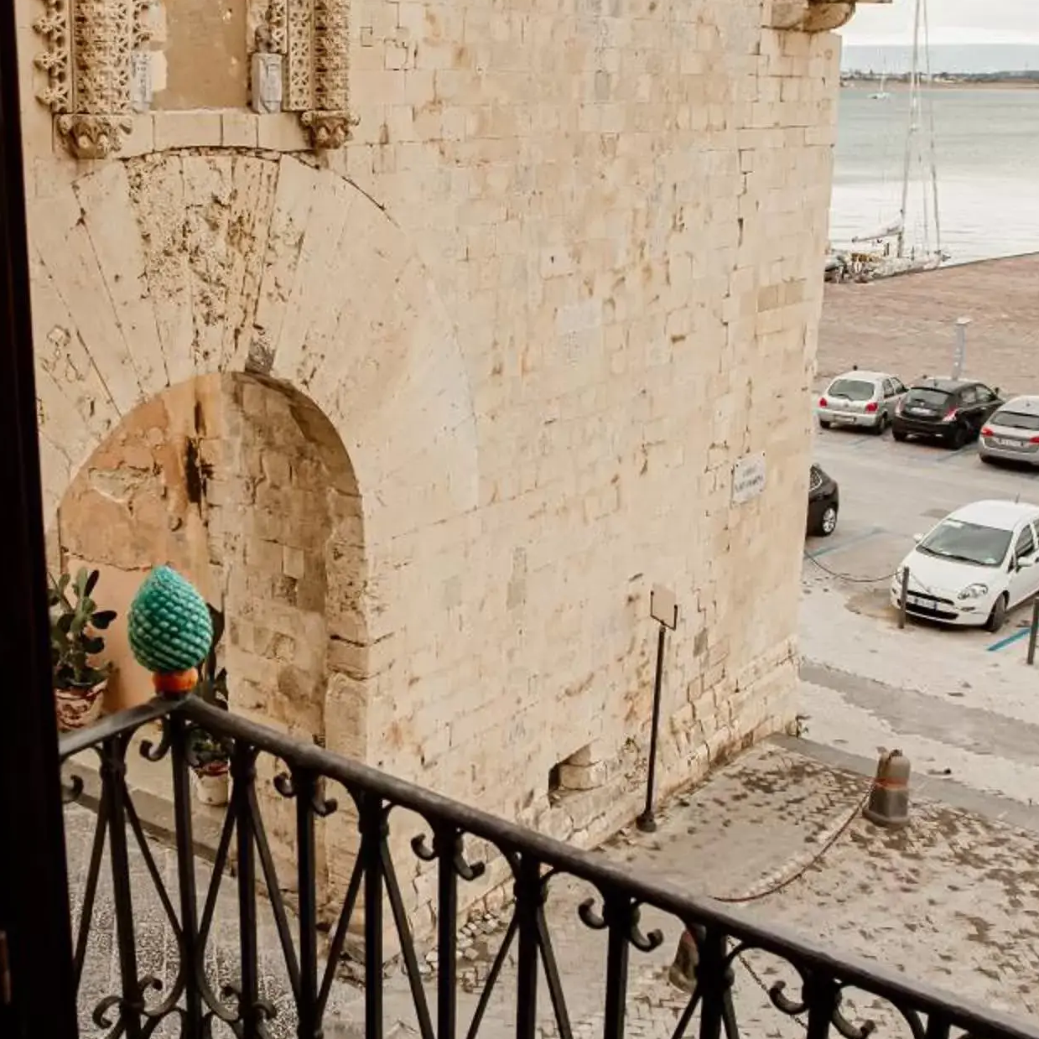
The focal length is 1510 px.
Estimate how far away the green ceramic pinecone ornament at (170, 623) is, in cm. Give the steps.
Endpoints: (169, 565), (169, 698)
True size ≈ 26.6 cm
Size in pixels = 698 - 565 = 133 px
Depth = focal length · true size / size in pixels = 1510 · 26.6 / 133 = 302.0 cm
